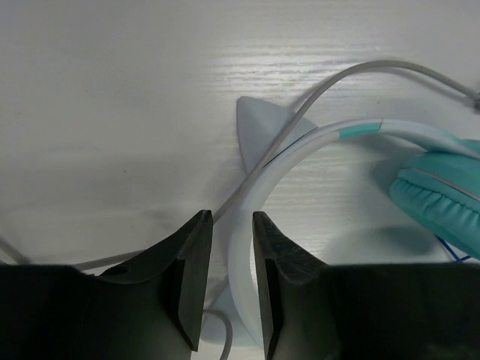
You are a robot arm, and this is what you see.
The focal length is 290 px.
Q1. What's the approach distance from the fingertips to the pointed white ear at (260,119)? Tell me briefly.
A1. Estimated 6.8 cm.

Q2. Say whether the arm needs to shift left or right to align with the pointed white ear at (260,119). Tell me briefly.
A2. Right!

